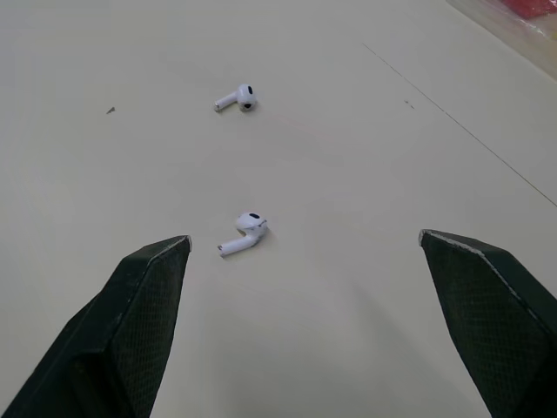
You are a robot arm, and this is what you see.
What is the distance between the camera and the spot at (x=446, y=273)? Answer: Depth: 8.9 centimetres.
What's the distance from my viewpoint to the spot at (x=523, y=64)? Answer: Depth: 31.3 centimetres.
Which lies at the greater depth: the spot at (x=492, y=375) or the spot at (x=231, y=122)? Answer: The more distant is the spot at (x=231, y=122).
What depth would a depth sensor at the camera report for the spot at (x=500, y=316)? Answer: 6.7 centimetres or so.
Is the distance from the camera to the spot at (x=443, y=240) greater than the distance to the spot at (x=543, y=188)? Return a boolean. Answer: False
